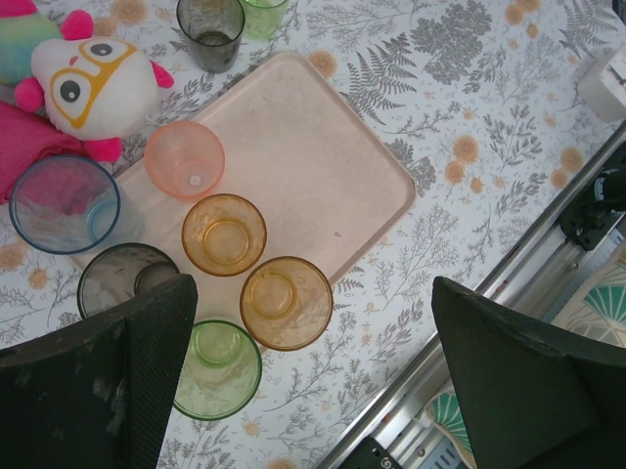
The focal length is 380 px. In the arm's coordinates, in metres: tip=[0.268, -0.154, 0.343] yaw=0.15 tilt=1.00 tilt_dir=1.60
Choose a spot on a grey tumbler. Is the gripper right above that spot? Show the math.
Grey tumbler: at (122, 279)
Where the gripper would land: (266, 283)
Error right in the picture ≈ -0.153 m
Error up in the picture ≈ 0.003 m
Picture right, in the arm's axes = (cos(yaw), sin(yaw)) = (cos(0.15), sin(0.15)) = (0.989, 0.149)
Picture up, in the arm's axes = (-sin(yaw), cos(yaw)) = (-0.149, 0.989)
Move = error right × picture right + error up × picture up = -0.153 × (0.989, 0.149) + 0.003 × (-0.149, 0.989) = (-0.152, -0.020) m
New position = tip + move = (0.268, -0.154) + (-0.152, -0.020) = (0.116, -0.174) m
Distance to move = √((-0.152)² + (-0.020)²) = 0.153 m
Lined up (within 0.02 m)? 0.153 ≥ 0.02, so no
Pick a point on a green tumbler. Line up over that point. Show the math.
Green tumbler: at (215, 369)
Where the gripper would land: (266, 283)
Error right in the picture ≈ -0.058 m
Error up in the picture ≈ -0.100 m
Picture right, in the arm's axes = (cos(yaw), sin(yaw)) = (cos(0.15), sin(0.15)) = (0.989, 0.149)
Picture up, in the arm's axes = (-sin(yaw), cos(yaw)) = (-0.149, 0.989)
Move = error right × picture right + error up × picture up = -0.058 × (0.989, 0.149) + (-0.100) × (-0.149, 0.989) = (-0.042, -0.108) m
New position = tip + move = (0.268, -0.154) + (-0.042, -0.108) = (0.226, -0.262) m
Distance to move = √((-0.042)² + (-0.108)²) = 0.116 m
Lined up before the move (within 0.02 m)? 0.116 ≥ 0.02, so no
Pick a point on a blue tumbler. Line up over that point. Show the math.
Blue tumbler: at (64, 203)
Where the gripper would land: (266, 283)
Error right in the picture ≈ -0.213 m
Error up in the picture ≈ 0.081 m
Picture right, in the arm's axes = (cos(yaw), sin(yaw)) = (cos(0.15), sin(0.15)) = (0.989, 0.149)
Picture up, in the arm's axes = (-sin(yaw), cos(yaw)) = (-0.149, 0.989)
Move = error right × picture right + error up × picture up = -0.213 × (0.989, 0.149) + 0.081 × (-0.149, 0.989) = (-0.223, 0.048) m
New position = tip + move = (0.268, -0.154) + (-0.223, 0.048) = (0.045, -0.106) m
Distance to move = √((-0.223)² + 0.048²) = 0.228 m
Lined up before the move (within 0.02 m)? 0.228 ≥ 0.02, so no
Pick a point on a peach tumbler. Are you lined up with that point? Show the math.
Peach tumbler: at (184, 157)
Where the gripper would land: (266, 283)
Error right in the picture ≈ -0.100 m
Error up in the picture ≈ 0.147 m
Picture right, in the arm's axes = (cos(yaw), sin(yaw)) = (cos(0.15), sin(0.15)) = (0.989, 0.149)
Picture up, in the arm's axes = (-sin(yaw), cos(yaw)) = (-0.149, 0.989)
Move = error right × picture right + error up × picture up = -0.100 × (0.989, 0.149) + 0.147 × (-0.149, 0.989) = (-0.121, 0.130) m
New position = tip + move = (0.268, -0.154) + (-0.121, 0.130) = (0.147, -0.024) m
Distance to move = √((-0.121)² + 0.130²) = 0.178 m
Lined up (within 0.02 m)? 0.178 ≥ 0.02, so no
